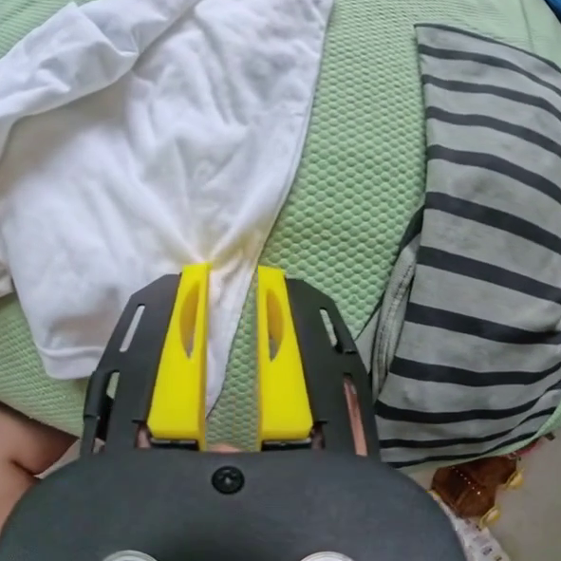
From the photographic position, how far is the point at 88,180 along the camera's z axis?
0.148m

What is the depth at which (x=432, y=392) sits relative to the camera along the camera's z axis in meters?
0.164

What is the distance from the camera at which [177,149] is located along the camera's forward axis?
0.155 metres

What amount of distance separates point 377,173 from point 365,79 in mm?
82

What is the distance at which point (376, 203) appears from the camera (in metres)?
0.179

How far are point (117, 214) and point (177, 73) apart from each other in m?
0.117

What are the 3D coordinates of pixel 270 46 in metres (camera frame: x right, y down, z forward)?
(-0.001, -0.180, 0.158)

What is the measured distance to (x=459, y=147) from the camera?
0.503ft

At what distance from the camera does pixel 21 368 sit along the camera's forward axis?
166 mm

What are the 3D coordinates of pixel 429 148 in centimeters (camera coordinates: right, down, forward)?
(11.1, -9.3, 16.4)

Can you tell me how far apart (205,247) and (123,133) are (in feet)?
0.356

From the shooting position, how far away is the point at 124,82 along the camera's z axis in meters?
0.145

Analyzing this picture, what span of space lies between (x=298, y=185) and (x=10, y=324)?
283mm

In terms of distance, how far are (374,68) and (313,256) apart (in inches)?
6.52

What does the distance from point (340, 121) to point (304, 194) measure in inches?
2.49

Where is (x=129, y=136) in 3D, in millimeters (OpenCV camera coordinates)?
(-106, -106, 154)

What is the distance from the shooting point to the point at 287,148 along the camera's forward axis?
0.550 feet

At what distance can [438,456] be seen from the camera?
20.2 centimetres
